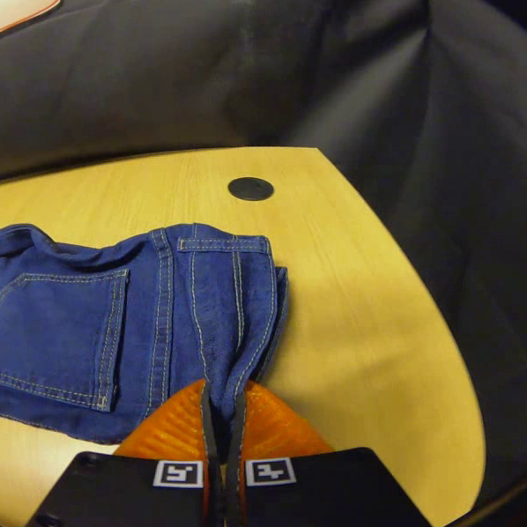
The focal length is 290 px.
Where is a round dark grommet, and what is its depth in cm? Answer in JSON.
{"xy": [249, 188], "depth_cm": 34.2}
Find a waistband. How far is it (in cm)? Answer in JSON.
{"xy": [224, 246], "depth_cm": 21.0}
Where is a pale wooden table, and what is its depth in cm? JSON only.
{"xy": [363, 328], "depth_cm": 19.7}
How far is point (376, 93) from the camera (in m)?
0.328
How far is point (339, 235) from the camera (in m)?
0.278
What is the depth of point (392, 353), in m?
0.178
